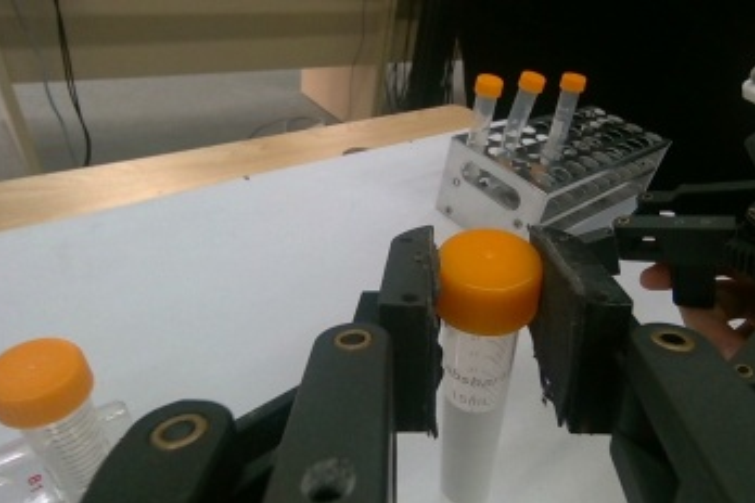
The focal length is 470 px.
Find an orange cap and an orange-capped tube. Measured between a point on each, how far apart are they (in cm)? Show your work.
Orange cap: pixel (35, 384), depth ≈ 11.5 cm
Orange-capped tube: pixel (489, 261), depth ≈ 9.6 cm
Offset in the image plane ≈ 11.4 cm
Depth offset = 11.5 - 9.6 = 1.9 cm
Total distance = √(offset in the image plane² + depth offset²) = √(11.4² + 1.9²) = 11.6 cm
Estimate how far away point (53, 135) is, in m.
1.304
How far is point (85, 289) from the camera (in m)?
0.291
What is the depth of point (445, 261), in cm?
9.7
